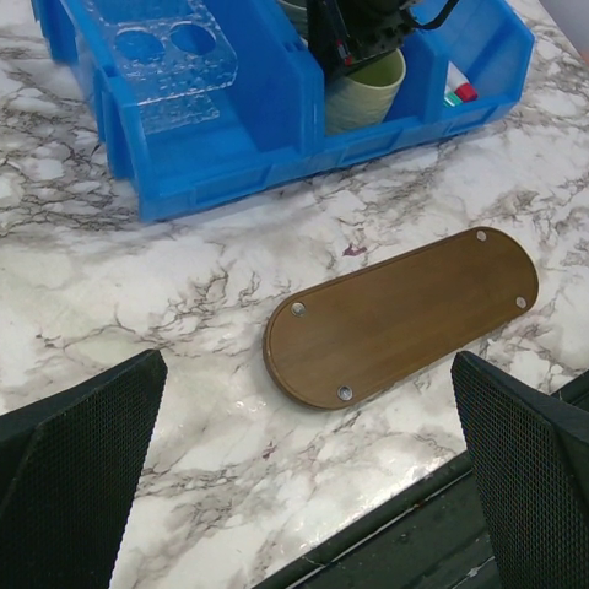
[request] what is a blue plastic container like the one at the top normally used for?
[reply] it's normally used for holding and organizing small items.
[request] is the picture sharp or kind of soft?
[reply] a bit soft and grainy
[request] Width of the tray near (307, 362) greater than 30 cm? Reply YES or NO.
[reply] NO.
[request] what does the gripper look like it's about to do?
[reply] it looks like it may be about to pick up the flat object on the marbled surface.
